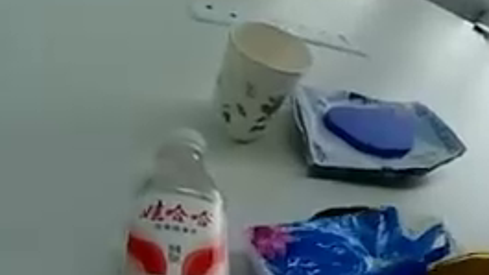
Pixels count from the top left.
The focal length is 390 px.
Prompt: In a camera frame with z pointing forward, is the z-offset from the bottle at pixel (181, 253) to the wipes pack negative or positive?
Response: Positive

Prompt: If you edit the photo so the wipes pack and the bottle at pixel (181, 253) trade places, would the wipes pack then be on the left or right of the bottle at pixel (181, 253)?
Response: Left

Prompt: If a cover slid in from the right edge of the image, would the wipes pack be hidden before or after the cup?
Response: Before

Prompt: If the two were slid sideways, each keeping its distance from the camera, until they overlapped in the picture, which of the bottle at pixel (181, 253) or the wipes pack would be on top?
Response: The bottle

Prompt: From which side of the photo should a sideways-moving cover start so that the bottle at pixel (181, 253) stays visible longer than the cup, right or left?
Response: Right

